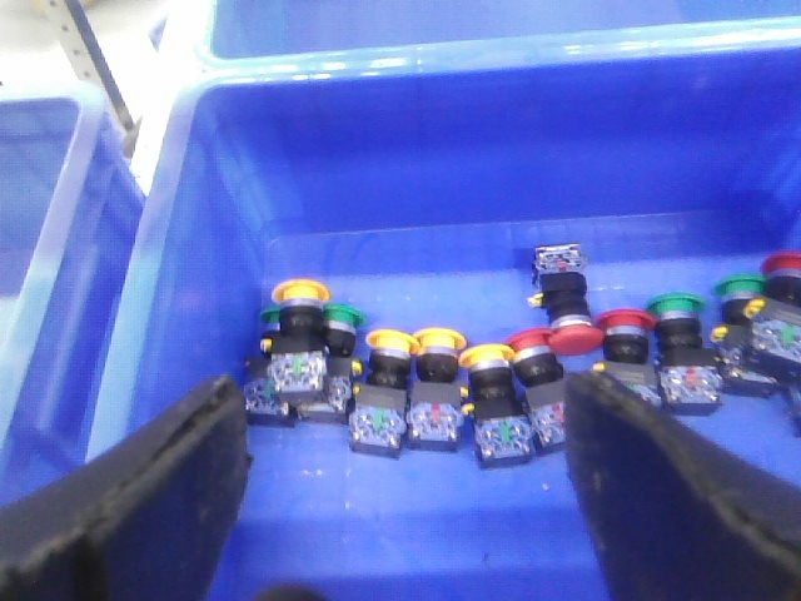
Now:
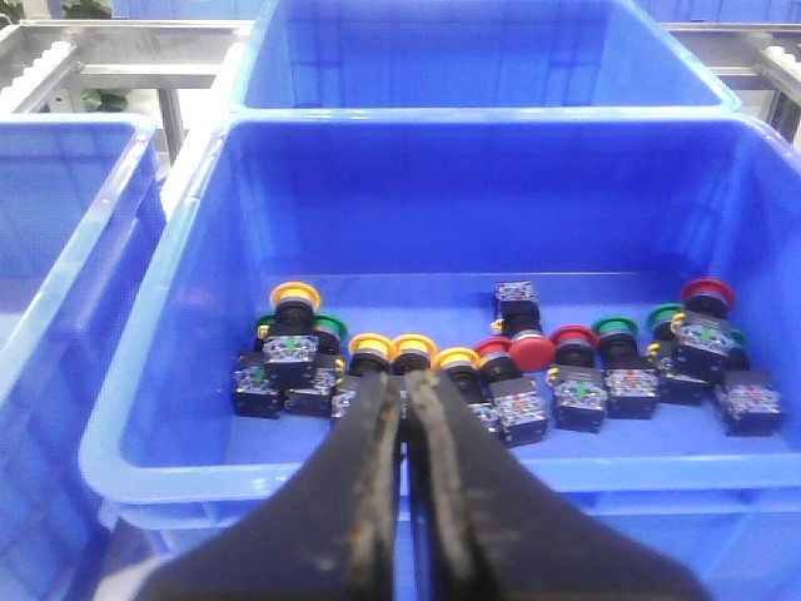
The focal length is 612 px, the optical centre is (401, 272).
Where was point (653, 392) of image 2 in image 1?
[716, 395]
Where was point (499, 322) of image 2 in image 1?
[539, 296]
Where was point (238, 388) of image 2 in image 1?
[246, 404]
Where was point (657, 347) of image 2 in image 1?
[725, 332]
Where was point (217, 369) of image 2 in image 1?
hidden
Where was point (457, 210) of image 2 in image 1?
[489, 163]
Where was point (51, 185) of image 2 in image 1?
[5, 165]
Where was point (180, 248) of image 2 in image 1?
[145, 319]
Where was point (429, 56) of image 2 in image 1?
out of view
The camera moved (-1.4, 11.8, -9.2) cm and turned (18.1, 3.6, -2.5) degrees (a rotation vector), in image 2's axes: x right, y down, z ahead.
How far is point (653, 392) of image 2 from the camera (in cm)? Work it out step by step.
In image 1: (716, 395)
Lens distortion: small
Corrected for the turn = (716, 395) rotated by (-18.1, -3.6, 2.5) degrees = (694, 625)
Parallax in y = 625 - 392 = 233 px
Pixels from centre = 625 - 272 = 353 px
Depth = (focal length * move down - pixels from centre * move ahead) / parallax = (612 * 11.8 - 353 * (-9.2)) / 233 = (7221.6 - (-3247.6)) / 233 = 10469.2 / 233 = 44.9 cm
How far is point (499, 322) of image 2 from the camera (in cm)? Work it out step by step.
In image 1: (539, 296)
Lens distortion: small
Corrected for the turn = (539, 296) rotated by (-18.1, -3.6, 2.5) degrees = (501, 503)
Parallax in y = 503 - 322 = 181 px
Pixels from centre = 503 - 272 = 231 px
Depth = (focal length * move down - pixels from centre * move ahead) / parallax = (612 * 11.8 - 231 * (-9.2)) / 181 = (7221.6 - (-2125.2)) / 181 = 9346.8 / 181 = 51.6 cm
